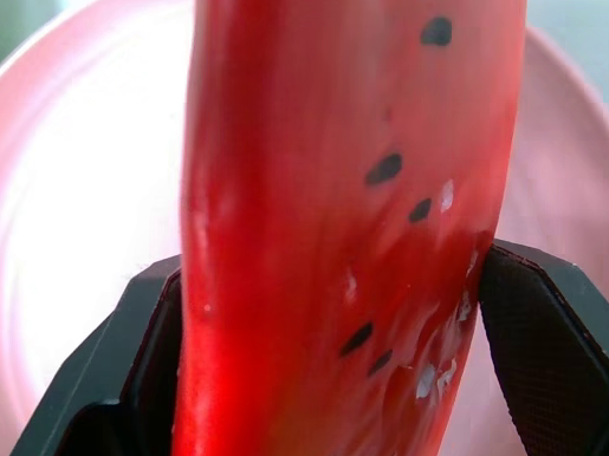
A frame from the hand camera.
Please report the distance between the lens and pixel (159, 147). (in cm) Looks like 16.4 centimeters.
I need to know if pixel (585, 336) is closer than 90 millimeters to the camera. yes
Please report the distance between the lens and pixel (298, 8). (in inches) The camera is 2.0 inches from pixel (298, 8).
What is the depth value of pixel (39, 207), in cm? 16.0 centimeters, roughly.
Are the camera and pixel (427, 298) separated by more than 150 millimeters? no
